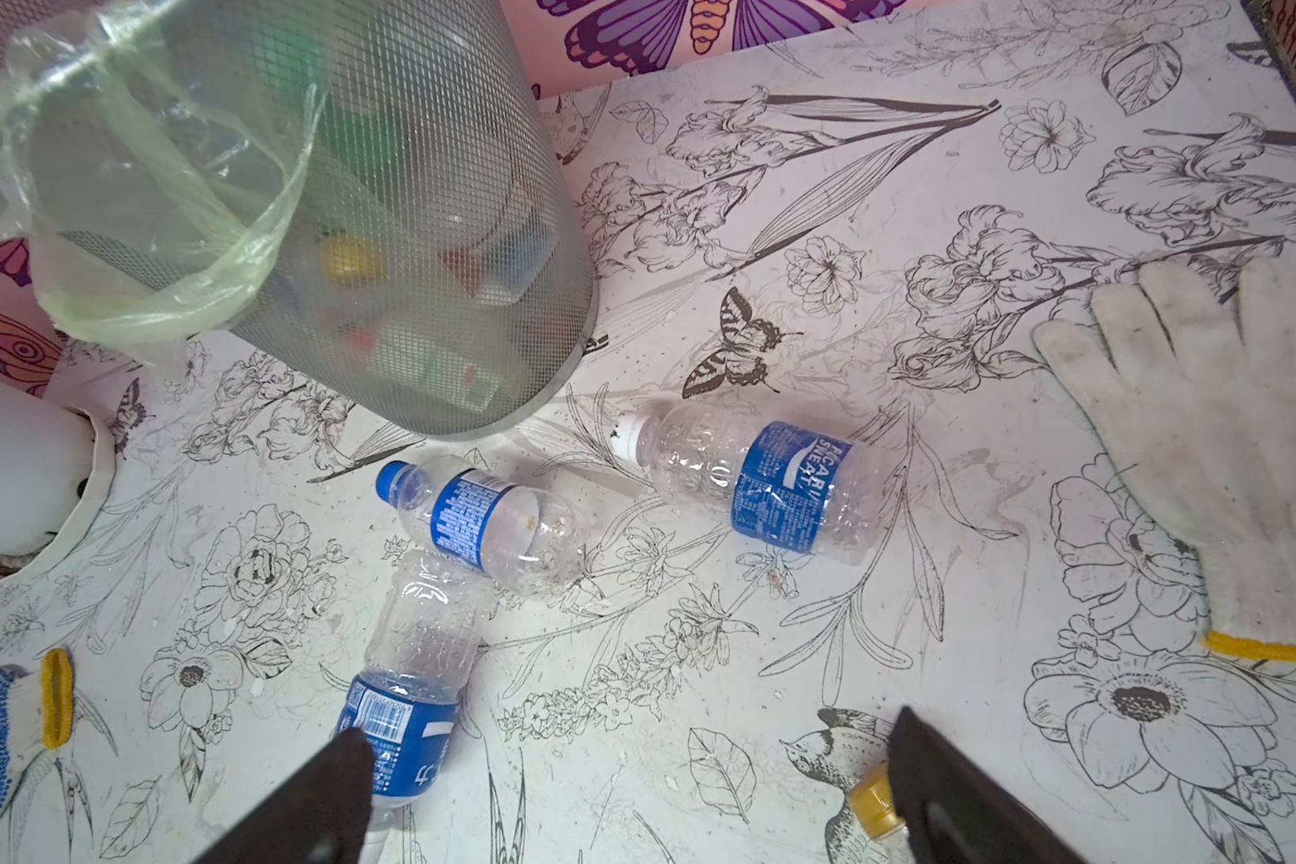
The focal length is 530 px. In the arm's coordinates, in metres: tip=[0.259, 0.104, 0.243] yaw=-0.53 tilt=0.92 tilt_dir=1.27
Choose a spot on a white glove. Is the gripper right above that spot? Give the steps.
White glove: at (1237, 451)
Where the gripper would land: (749, 729)
Gap right in the picture ≈ 0.264 m
Gap up in the picture ≈ 0.128 m
Picture right, in the arm's axes = (cos(yaw), sin(yaw)) = (cos(-0.53), sin(-0.53)) = (0.863, -0.506)
Picture up, in the arm's axes = (-sin(yaw), cos(yaw)) = (0.506, 0.863)
Move = gap right × picture right + gap up × picture up = 0.264 × (0.863, -0.506) + 0.128 × (0.506, 0.863) = (0.293, -0.023) m
Goal = tip + move = (0.259, 0.104) + (0.293, -0.023) = (0.552, 0.081) m
Length of the move = √(0.293² + (-0.023)²) = 0.294 m
Lined up (within 0.02 m)? 0.294 ≥ 0.02, so no
